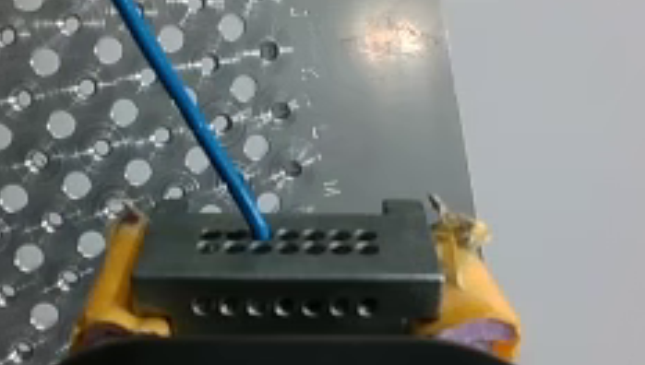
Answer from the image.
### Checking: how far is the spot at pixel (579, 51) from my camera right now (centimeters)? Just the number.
33.6

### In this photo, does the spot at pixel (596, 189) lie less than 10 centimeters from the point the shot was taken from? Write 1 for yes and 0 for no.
0

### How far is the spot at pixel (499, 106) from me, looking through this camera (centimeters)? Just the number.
32.9

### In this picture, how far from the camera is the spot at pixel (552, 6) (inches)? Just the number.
13.0

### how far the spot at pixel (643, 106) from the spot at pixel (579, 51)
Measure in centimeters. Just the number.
3.7

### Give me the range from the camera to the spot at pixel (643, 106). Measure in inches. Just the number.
13.6

